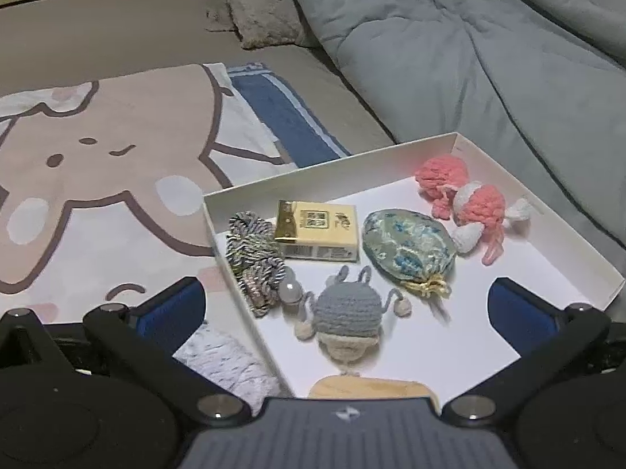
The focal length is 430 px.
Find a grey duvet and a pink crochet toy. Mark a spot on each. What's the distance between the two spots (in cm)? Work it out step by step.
Grey duvet: at (451, 25), depth ≈ 62.7 cm
Pink crochet toy: at (441, 175), depth ≈ 44.5 cm
Difference across the image ≈ 24.7 cm
Depth difference = 62.7 - 44.5 = 18.2 cm
Straight-line distance = √(difference across the image² + depth difference²) = √(24.7² + 18.2²) = 30.7 cm
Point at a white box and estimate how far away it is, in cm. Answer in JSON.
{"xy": [451, 349], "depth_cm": 32.8}
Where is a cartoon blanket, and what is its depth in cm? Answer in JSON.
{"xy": [52, 201], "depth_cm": 36.7}
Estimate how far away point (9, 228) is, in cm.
32.6
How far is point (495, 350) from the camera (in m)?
0.330
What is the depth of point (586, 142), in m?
0.422
